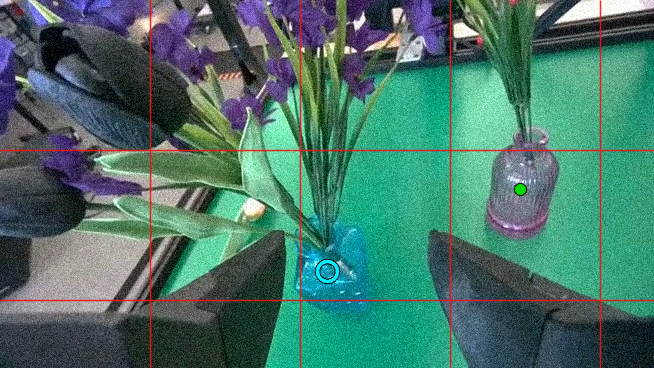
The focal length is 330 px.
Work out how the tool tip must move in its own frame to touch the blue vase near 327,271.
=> 1.3 centimeters to the left, 12.1 centimeters down, 16.3 centimeters forward
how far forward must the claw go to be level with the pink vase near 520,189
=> 21.0 centimeters
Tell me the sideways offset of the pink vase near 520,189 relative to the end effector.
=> 17.8 centimeters to the right
